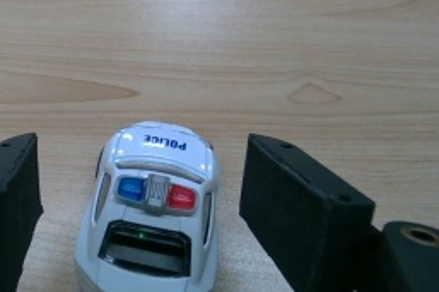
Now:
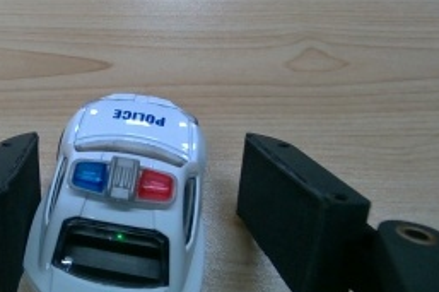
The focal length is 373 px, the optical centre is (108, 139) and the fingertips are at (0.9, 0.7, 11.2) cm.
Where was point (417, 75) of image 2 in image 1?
[400, 110]
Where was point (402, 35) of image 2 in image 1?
[388, 74]
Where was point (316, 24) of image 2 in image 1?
[315, 63]
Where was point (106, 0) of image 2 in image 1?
[134, 37]
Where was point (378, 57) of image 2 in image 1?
[367, 93]
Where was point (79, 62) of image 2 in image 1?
[111, 89]
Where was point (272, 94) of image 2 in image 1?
[275, 122]
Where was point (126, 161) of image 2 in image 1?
[159, 178]
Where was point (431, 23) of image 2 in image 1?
[413, 65]
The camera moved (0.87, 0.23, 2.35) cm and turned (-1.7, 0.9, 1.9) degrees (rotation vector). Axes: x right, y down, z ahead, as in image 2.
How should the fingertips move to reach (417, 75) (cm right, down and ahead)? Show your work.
Same point in image 1: (400, 110)
Lens distortion: small
Without the rotation = (400, 110) rotated by (1.7, -0.9, -1.9) degrees = (390, 90)
Parallax in x = 390 - 417 = -27 px
Pixels from centre = 390 - 108 = 282 px
Depth = (focal length * move right - pixels from centre * move ahead) / parallax = (373 * 0.87 - 282 * 2.35) / (-27) = (324.51 - 662.7) / (-27) = -338.19 / (-27) = 12.5 cm
Right of the camera: about 10.5 cm
Down from the camera: about -2.2 cm
From the fingertips = (right, down, depth) - fingertips = (10.5, -2.2, 12.5) - (0.9, 0.7, 11.2) = (9.6, -2.9, 1.3) cm
Between the fingers? no
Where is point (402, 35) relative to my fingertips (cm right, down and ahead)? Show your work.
Same point in image 1: (388, 74)
Lens distortion: small
Without the rotation = (388, 74) rotated by (1.7, -0.9, -1.9) degrees = (378, 54)
Parallax in x = 378 - 402 = -24 px
Pixels from centre = 378 - 108 = 270 px
Depth = (focal length * move right - pixels from centre * move ahead) / parallax = (373 * 0.87 - 270 * 2.35) / (-24) = (324.51 - 634.5) / (-24) = -309.99 / (-24) = 12.9 cm
Right of the camera: about 10.3 cm
Down from the camera: about -3.7 cm
From the fingertips = (right, down, depth) - fingertips = (10.3, -3.7, 12.9) - (0.9, 0.7, 11.2) = (9.4, -4.4, 1.7) cm
Between the fingers? no
